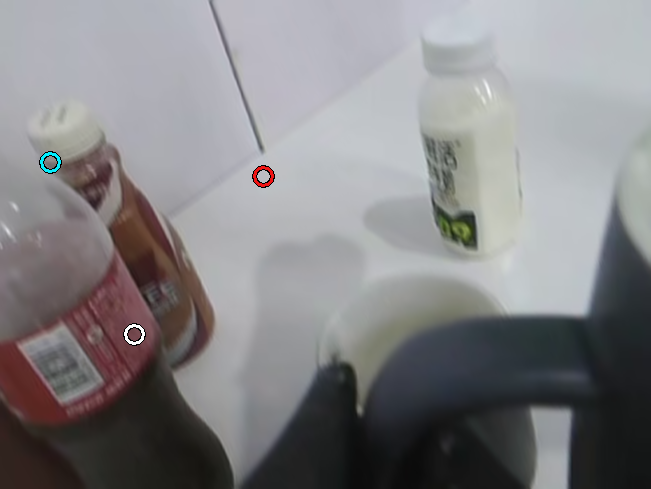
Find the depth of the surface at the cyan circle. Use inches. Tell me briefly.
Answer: 14.2 in from the camera.
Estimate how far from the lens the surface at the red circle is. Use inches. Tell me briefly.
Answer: Roughly 23.1 in.
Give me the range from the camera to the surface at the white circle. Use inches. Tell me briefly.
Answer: Close to 10.9 in.
